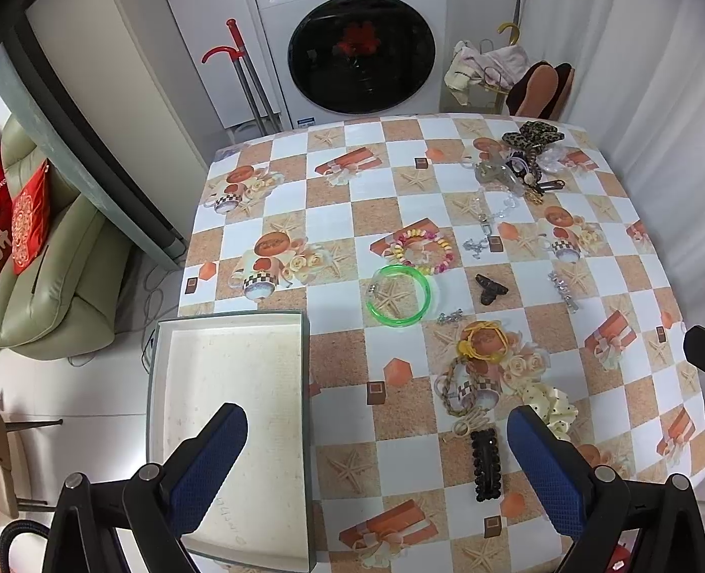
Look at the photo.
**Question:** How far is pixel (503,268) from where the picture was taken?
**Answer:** 368 mm

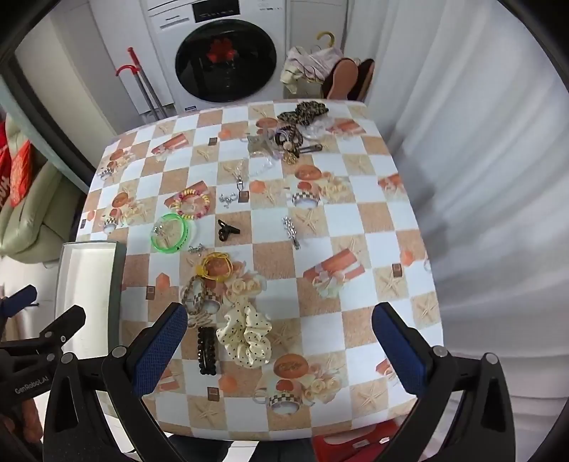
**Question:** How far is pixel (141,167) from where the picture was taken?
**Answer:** 436 mm

